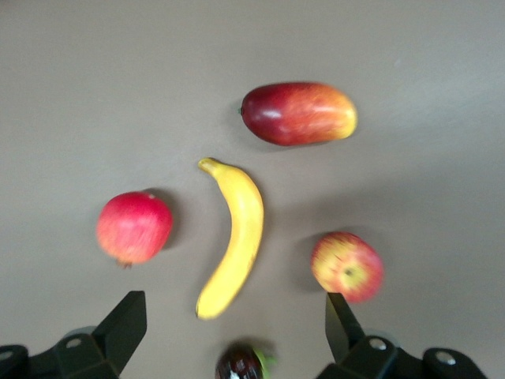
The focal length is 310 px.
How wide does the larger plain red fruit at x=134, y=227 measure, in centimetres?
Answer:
7.7 cm
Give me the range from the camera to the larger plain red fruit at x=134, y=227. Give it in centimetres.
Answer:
31.1 cm
